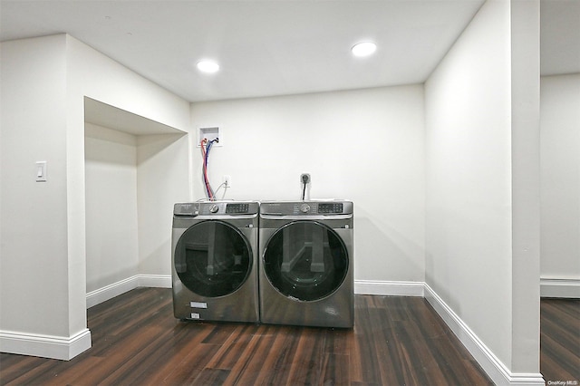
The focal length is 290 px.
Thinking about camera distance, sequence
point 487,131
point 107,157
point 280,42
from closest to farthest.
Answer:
point 487,131 → point 280,42 → point 107,157

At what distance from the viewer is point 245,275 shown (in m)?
2.19

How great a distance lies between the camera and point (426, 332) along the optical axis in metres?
2.04

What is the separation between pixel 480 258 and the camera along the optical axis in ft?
5.37

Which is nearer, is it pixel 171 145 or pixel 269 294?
pixel 269 294

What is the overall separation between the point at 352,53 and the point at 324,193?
4.26 feet

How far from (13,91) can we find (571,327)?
163 inches

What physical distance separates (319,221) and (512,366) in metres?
1.26

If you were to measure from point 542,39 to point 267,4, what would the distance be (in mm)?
1926

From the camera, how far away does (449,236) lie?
6.95 ft

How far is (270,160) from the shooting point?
303cm

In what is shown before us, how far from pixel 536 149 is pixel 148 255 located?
3392 mm

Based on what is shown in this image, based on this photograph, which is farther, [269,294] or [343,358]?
[269,294]

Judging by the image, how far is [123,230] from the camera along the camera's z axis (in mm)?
3035

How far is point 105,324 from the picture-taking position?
2.26 metres

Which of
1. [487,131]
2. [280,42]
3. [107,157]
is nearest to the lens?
[487,131]

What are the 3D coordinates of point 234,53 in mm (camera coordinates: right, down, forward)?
(-396, -996, 2068)

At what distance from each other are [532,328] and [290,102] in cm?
252

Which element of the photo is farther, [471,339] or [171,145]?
[171,145]

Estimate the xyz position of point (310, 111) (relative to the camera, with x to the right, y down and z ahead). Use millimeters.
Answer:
(207, -821, 2945)

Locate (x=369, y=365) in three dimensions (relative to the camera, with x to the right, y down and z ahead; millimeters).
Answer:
(454, 988, 1664)

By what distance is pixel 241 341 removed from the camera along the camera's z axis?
1.98 meters

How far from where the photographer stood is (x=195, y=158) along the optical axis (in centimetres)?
316
